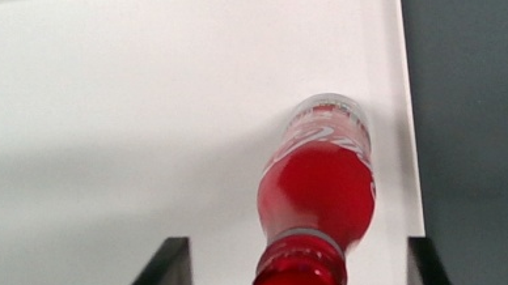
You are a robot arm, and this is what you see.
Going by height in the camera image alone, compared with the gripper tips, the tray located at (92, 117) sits higher.
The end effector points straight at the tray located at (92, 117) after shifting 144 mm left and 9 mm up.
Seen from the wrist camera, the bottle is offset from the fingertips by 6 mm right.
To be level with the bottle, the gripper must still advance 39 mm.
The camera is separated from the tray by 330 mm.
